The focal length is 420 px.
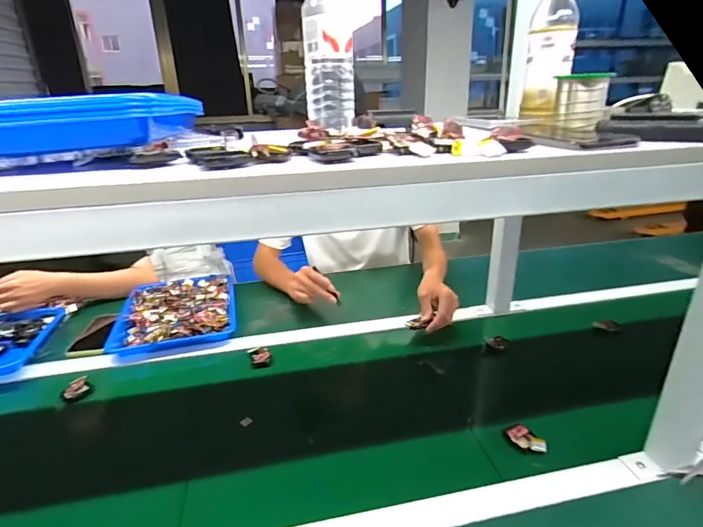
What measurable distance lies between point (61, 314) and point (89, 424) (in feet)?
1.317

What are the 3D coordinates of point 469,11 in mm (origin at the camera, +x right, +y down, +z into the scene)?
(643, -1373, 2297)

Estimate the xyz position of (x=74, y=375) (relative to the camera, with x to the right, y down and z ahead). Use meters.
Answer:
(-0.485, 0.196, 0.739)

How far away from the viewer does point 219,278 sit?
1.088 metres

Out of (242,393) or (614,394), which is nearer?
(614,394)

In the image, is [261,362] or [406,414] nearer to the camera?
[261,362]

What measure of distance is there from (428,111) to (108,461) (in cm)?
230.6

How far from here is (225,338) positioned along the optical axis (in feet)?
2.787

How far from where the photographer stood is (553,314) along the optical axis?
87.0cm

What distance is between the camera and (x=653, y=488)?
1.657ft

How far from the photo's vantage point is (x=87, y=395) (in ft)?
2.410

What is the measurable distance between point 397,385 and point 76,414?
864mm

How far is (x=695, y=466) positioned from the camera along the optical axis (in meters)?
0.528

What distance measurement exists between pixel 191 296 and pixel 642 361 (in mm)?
925

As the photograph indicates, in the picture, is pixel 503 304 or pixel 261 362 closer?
pixel 261 362

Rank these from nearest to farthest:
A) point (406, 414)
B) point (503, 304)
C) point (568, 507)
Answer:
1. point (568, 507)
2. point (503, 304)
3. point (406, 414)

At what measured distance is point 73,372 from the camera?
74.4 centimetres

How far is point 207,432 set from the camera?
1198 millimetres

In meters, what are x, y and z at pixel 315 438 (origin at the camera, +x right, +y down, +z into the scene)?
(-0.098, 0.481, 1.158)

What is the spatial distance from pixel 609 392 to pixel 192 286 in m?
0.943

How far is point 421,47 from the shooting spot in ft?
8.220

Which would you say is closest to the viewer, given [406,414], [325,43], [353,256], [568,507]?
[568,507]

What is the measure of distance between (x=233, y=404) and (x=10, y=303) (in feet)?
1.905
